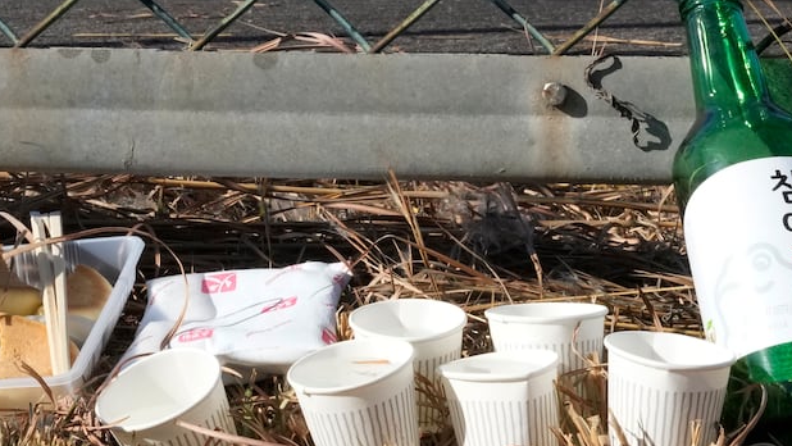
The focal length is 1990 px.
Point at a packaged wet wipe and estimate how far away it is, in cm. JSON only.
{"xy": [245, 314], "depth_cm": 97.2}
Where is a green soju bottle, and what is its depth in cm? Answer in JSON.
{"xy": [770, 245], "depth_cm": 83.7}
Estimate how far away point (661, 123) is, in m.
0.917
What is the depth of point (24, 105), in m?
0.941
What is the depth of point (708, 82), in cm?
91.1
